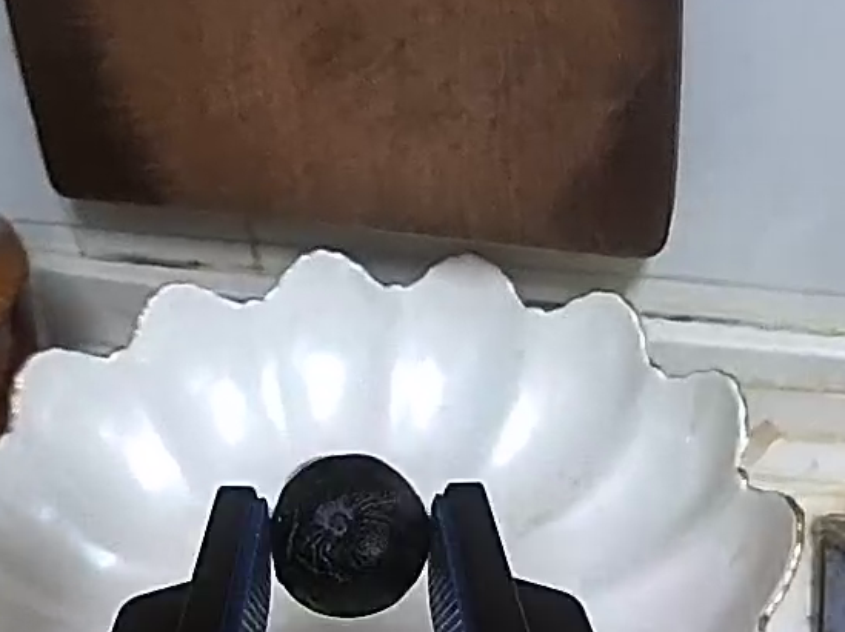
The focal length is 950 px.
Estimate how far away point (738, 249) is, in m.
0.35
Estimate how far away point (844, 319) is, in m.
0.34
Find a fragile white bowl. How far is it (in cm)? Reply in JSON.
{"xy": [604, 459], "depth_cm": 33.5}
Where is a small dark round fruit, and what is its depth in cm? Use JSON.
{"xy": [347, 520], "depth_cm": 11.9}
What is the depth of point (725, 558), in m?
0.27
